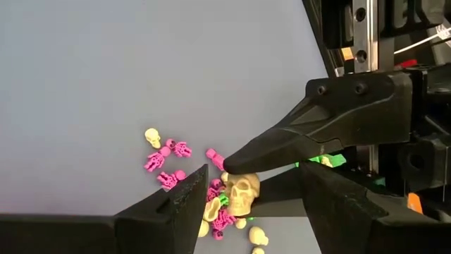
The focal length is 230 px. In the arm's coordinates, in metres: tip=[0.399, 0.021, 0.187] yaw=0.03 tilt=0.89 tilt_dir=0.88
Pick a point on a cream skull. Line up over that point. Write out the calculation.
Cream skull: at (241, 194)
Spot straight below the gripper: (248, 169)
Offset right in the picture ≈ -0.006 m
Offset up in the picture ≈ -0.012 m
Picture right, in the arm's axes = (cos(yaw), sin(yaw)) = (cos(0.03), sin(0.03)) = (1.000, 0.030)
Picture up, in the arm's axes = (-sin(yaw), cos(yaw)) = (-0.030, 1.000)
Move = offset right · picture right + offset up · picture up = -0.006 · (1.000, 0.030) + (-0.012) · (-0.030, 1.000) = (-0.006, -0.012) m
Target = tip + move = (0.399, 0.021) + (-0.006, -0.012) = (0.393, 0.009) m
Length of the move = √((-0.006)² + (-0.012)²) = 0.013 m
Lined up to begin with (within 0.02 m)? 0.013 < 0.02, so yes
